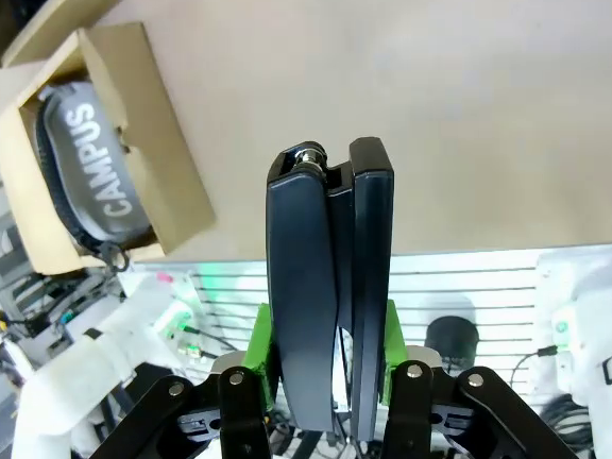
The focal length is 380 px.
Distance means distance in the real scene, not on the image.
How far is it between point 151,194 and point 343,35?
0.769 feet

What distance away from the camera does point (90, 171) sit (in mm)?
391

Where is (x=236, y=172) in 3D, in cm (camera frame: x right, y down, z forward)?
(-7.3, -5.9, 39.8)

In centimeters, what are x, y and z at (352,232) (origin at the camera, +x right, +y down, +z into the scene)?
(1.2, 0.1, 10.2)

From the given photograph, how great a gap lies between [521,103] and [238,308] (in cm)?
57.4

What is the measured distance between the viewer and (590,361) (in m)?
0.354

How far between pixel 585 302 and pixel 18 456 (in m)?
0.875

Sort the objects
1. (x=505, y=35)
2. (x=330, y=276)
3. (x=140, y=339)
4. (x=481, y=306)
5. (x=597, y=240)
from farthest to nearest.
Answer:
(x=140, y=339), (x=481, y=306), (x=597, y=240), (x=505, y=35), (x=330, y=276)

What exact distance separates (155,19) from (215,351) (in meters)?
0.630

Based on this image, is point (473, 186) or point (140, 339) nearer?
point (473, 186)

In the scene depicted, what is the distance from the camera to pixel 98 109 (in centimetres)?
38.9

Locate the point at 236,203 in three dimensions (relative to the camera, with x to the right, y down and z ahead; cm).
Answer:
(-7.5, -2.8, 41.6)

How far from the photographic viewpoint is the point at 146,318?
673 mm

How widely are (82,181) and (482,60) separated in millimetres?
418

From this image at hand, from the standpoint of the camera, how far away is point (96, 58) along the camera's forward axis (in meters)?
0.313

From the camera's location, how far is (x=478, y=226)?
0.326 m

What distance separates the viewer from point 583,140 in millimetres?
256

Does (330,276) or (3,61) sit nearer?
(330,276)

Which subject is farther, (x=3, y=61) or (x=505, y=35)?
(x=3, y=61)

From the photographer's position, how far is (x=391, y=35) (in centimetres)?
28.3

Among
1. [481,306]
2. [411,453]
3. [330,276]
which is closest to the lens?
[411,453]

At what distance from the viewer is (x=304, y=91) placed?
1.091 feet

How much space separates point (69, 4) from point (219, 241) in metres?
0.317
